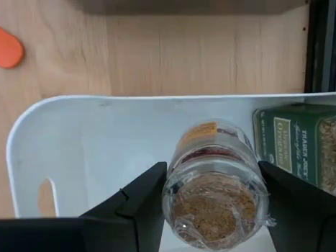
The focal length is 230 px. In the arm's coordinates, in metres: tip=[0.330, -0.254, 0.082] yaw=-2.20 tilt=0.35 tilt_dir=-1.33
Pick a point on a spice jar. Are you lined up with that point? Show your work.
Spice jar: pixel (213, 188)
Spot straight below the gripper: (210, 169)
Error right in the picture ≈ -0.008 m
Error up in the picture ≈ 0.001 m
Picture right, in the arm's axes = (cos(yaw), sin(yaw)) = (cos(-2.20), sin(-2.20)) = (-0.589, -0.808)
Picture up, in the arm's axes = (-sin(yaw), cos(yaw)) = (0.808, -0.589)
Move = error right × picture right + error up × picture up = -0.008 × (-0.589, -0.808) + 0.001 × (0.808, -0.589) = (0.006, 0.006) m
New position = tip + move = (0.330, -0.254) + (0.006, 0.006) = (0.336, -0.248) m
Distance to move = √(0.006² + 0.006²) = 0.008 m
Lined up (within 0.02 m)? 0.008 < 0.02, so yes
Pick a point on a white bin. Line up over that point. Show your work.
White bin: pixel (93, 137)
Spot straight below the gripper: (210, 169)
Error right in the picture ≈ -0.063 m
Error up in the picture ≈ 0.007 m
Picture right, in the arm's axes = (cos(yaw), sin(yaw)) = (cos(-2.20), sin(-2.20)) = (-0.589, -0.808)
Picture up, in the arm's axes = (-sin(yaw), cos(yaw)) = (0.808, -0.589)
Move = error right × picture right + error up × picture up = -0.063 × (-0.589, -0.808) + 0.007 × (0.808, -0.589) = (0.043, 0.047) m
New position = tip + move = (0.330, -0.254) + (0.043, 0.047) = (0.373, -0.207) m
Distance to move = √(0.043² + 0.047²) = 0.064 m
Lined up already (within 0.02 m)? 0.064 ≥ 0.02, so no
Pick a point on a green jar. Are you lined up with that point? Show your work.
Green jar: pixel (302, 146)
Spot straight below the gripper: (210, 169)
Error right in the picture ≈ 0.055 m
Error up in the picture ≈ 0.008 m
Picture right, in the arm's axes = (cos(yaw), sin(yaw)) = (cos(-2.20), sin(-2.20)) = (-0.589, -0.808)
Picture up, in the arm's axes = (-sin(yaw), cos(yaw)) = (0.808, -0.589)
Move = error right × picture right + error up × picture up = 0.055 × (-0.589, -0.808) + 0.008 × (0.808, -0.589) = (-0.026, -0.049) m
New position = tip + move = (0.330, -0.254) + (-0.026, -0.049) = (0.304, -0.303) m
Distance to move = √((-0.026)² + (-0.049)²) = 0.055 m
Lined up (within 0.02 m)? 0.055 ≥ 0.02, so no
